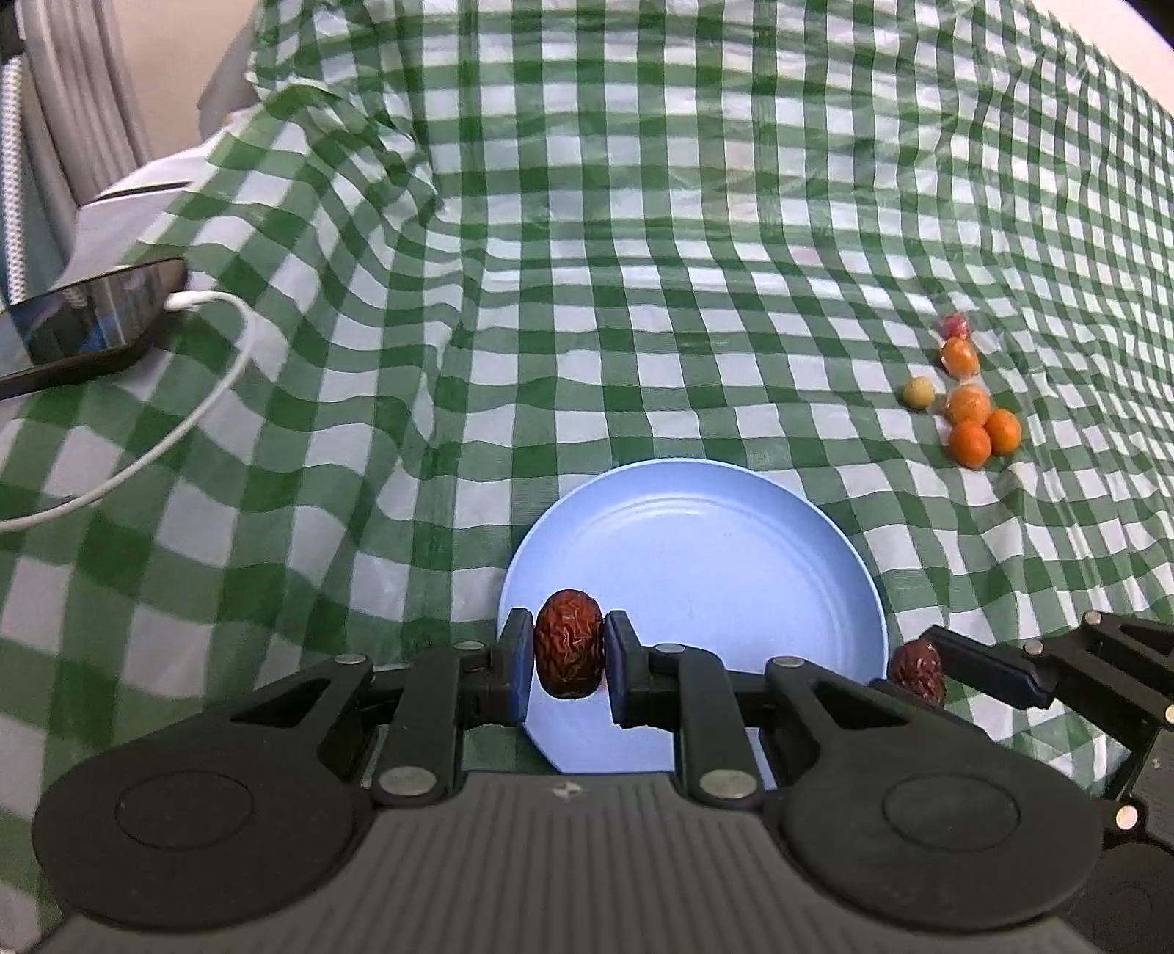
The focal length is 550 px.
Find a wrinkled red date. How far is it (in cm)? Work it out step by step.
Pixel: (569, 627)
Endpoints: (569, 589), (569, 698)
Size in the image = 698 - 589 = 109 px
Physical size: about 2.9 cm
Depth = focal length * physical size / size in the image = 550 * 2.9 / 109 = 14.6 cm
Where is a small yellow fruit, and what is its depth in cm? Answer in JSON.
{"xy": [919, 389], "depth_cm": 37.2}
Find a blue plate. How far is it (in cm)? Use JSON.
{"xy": [711, 555], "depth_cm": 29.4}
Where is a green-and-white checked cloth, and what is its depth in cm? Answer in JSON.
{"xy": [532, 249], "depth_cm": 48.8}
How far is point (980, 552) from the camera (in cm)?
30.0
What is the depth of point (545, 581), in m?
0.275
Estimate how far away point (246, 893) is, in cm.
3.5
